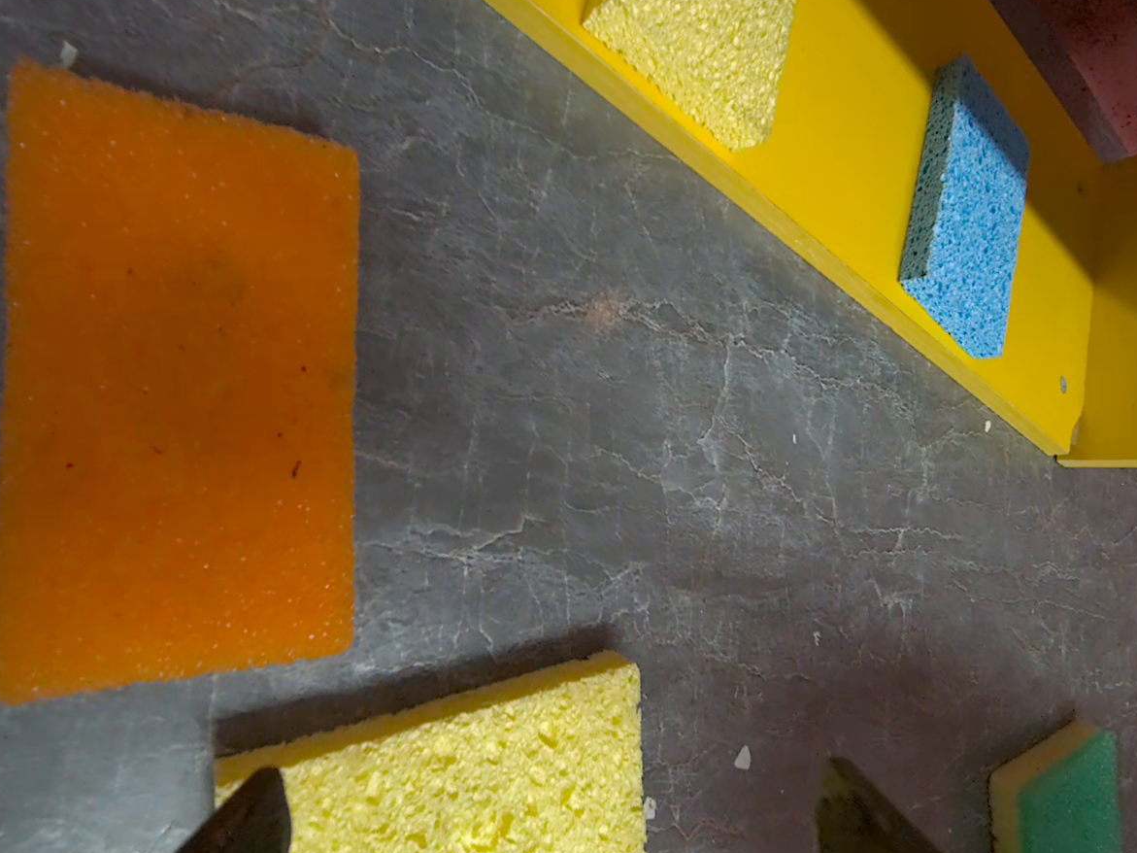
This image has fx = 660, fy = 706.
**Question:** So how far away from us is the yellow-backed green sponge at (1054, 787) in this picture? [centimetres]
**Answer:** 35.3 cm from the camera.

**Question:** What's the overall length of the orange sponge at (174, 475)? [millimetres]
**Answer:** That's around 114 mm.

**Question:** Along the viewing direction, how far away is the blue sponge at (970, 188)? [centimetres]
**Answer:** I'd say 31.8 cm.

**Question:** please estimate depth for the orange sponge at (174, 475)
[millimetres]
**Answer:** Roughly 137 mm from the viewpoint.

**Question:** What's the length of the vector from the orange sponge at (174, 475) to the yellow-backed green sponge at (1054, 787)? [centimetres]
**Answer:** Approximately 44.7 cm.

